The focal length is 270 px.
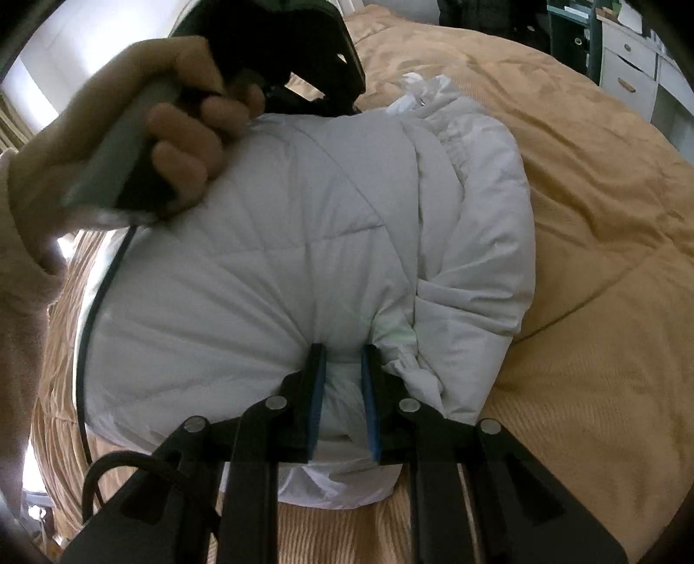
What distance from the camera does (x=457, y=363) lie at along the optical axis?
0.321 feet

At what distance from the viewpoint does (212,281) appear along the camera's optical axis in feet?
0.352

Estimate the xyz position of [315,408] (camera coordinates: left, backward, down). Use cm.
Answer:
(0.8, -8.1, 4.0)

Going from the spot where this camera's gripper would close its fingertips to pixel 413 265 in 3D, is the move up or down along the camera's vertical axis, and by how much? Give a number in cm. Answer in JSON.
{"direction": "up", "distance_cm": 4.6}

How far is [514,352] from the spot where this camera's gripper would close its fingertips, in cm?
10.8

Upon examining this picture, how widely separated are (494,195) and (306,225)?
93mm

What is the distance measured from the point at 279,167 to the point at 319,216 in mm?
35

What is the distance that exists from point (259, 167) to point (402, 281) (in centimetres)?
8.9

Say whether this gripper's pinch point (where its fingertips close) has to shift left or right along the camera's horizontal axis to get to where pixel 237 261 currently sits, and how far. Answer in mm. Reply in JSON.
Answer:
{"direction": "left", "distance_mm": 46}

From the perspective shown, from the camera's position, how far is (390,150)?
0.420 ft

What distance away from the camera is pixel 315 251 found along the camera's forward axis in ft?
0.379

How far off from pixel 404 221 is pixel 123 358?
0.513ft

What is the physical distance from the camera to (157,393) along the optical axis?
9.6 centimetres

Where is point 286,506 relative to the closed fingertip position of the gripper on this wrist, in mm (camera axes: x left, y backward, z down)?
(41, -15, 128)

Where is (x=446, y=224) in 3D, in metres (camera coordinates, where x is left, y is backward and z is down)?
(-0.052, -0.121, -0.030)

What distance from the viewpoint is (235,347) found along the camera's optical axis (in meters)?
0.104

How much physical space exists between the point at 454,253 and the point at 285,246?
78mm

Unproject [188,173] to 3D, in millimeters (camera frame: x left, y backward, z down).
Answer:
(67, -97, -50)

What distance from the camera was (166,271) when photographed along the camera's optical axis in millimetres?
108

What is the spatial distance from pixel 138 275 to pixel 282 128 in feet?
0.367

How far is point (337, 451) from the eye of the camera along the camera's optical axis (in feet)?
0.323

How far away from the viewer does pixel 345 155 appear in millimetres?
125
